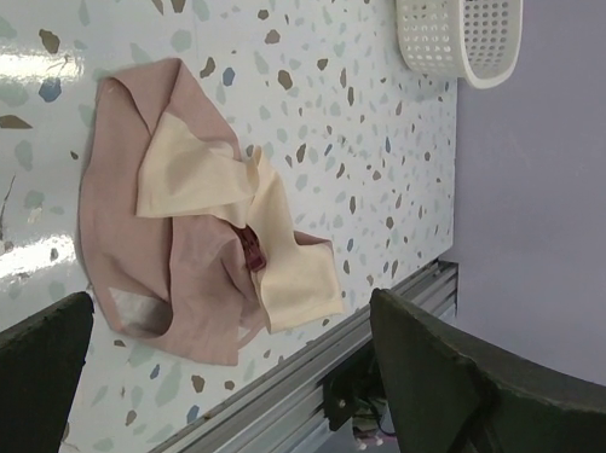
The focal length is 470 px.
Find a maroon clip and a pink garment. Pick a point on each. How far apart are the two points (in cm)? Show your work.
Maroon clip: at (254, 256), depth ≈ 36.0 cm
Pink garment: at (184, 262), depth ≈ 34.4 cm
Offset in the image plane ≈ 5.1 cm
Depth offset = 36.0 − 34.4 = 1.6 cm
Straight-line distance = √(offset in the image plane² + depth offset²) = √(5.1² + 1.6²) = 5.3 cm
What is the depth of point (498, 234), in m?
0.751
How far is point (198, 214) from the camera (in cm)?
33.8
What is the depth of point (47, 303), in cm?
28.2
